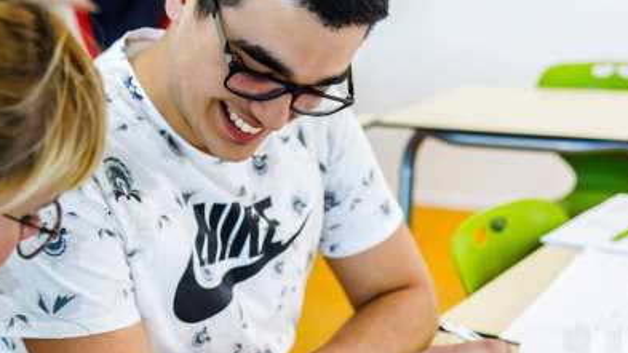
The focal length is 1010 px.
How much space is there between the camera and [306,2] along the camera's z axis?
1077 millimetres

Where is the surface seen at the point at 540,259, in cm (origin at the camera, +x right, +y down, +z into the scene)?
(38, 14, 170)

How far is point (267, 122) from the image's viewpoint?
1153mm

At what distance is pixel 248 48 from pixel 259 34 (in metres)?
0.02

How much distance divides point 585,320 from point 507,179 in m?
3.00

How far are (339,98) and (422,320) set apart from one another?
16.0 inches

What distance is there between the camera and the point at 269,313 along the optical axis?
133 cm

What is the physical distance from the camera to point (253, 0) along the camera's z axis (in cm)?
109

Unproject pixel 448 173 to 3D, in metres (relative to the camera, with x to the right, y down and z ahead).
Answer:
(0.60, -0.01, 4.54)

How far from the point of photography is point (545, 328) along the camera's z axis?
1.41 m

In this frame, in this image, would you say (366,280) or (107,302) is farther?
(366,280)

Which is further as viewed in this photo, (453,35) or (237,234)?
(453,35)

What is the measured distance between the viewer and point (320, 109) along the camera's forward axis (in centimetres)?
128

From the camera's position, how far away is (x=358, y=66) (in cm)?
457

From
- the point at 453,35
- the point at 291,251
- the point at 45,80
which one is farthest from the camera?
the point at 453,35

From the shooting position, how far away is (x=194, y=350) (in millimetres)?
1228

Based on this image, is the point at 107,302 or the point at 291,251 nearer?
the point at 107,302

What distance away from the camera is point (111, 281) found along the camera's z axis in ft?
3.60

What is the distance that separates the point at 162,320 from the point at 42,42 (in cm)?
51

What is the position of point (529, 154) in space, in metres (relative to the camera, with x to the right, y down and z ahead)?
(0.92, -0.09, 4.32)

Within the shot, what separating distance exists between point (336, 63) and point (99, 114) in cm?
39

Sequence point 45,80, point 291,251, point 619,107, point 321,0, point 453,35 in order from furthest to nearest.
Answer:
point 453,35 → point 619,107 → point 291,251 → point 321,0 → point 45,80

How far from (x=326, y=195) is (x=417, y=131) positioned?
1540 millimetres
